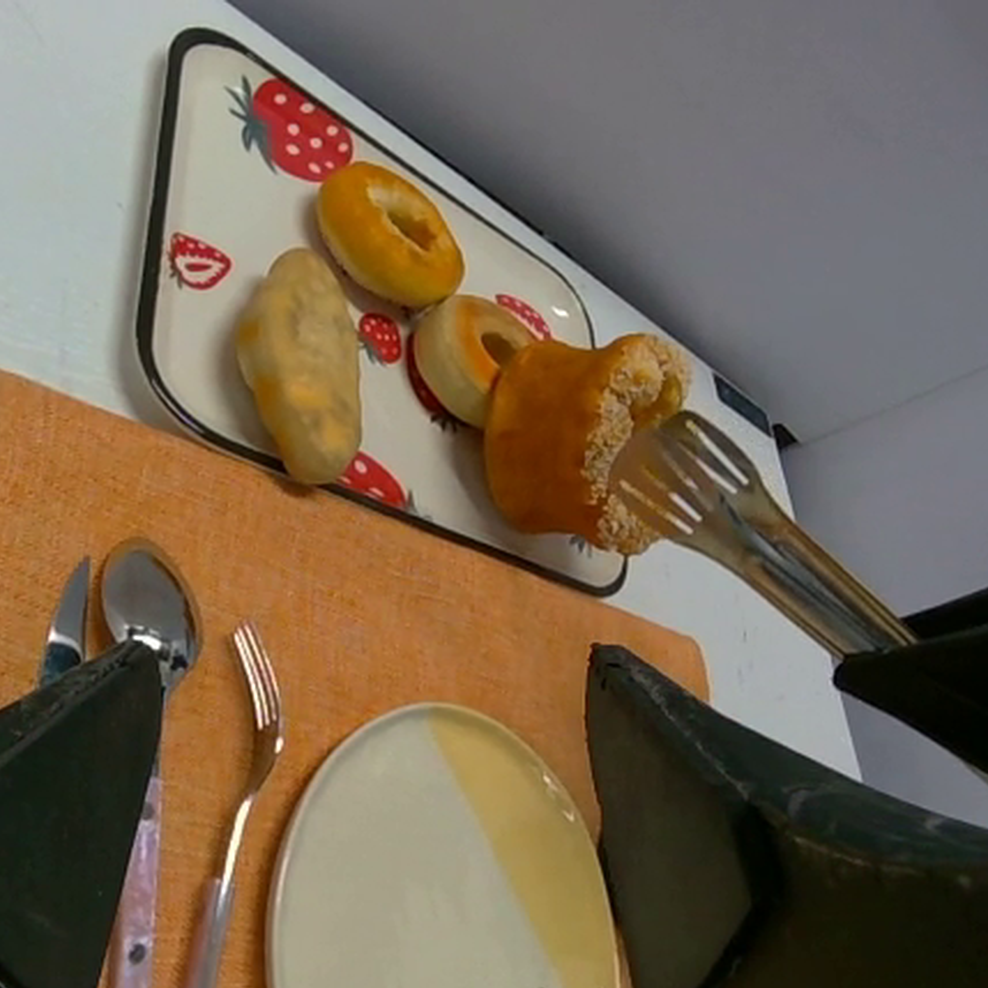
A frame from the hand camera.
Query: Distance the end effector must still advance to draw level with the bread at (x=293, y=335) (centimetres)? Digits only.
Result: 25.9
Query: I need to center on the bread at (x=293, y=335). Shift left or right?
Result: left
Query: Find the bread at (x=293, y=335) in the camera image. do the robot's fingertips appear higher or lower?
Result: lower
